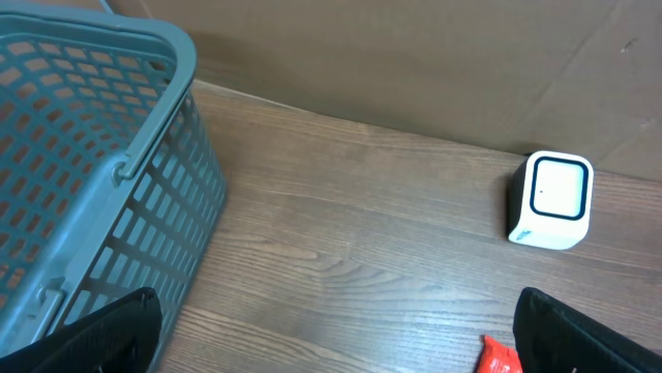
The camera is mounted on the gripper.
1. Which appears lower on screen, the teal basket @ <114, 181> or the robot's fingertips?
In the photo, the robot's fingertips appear lower than the teal basket @ <114, 181>.
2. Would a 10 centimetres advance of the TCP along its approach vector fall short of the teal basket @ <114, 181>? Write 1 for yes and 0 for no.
1
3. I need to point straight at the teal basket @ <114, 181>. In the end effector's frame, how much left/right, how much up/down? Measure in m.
Go 0.184 metres to the left and 0.047 metres down.
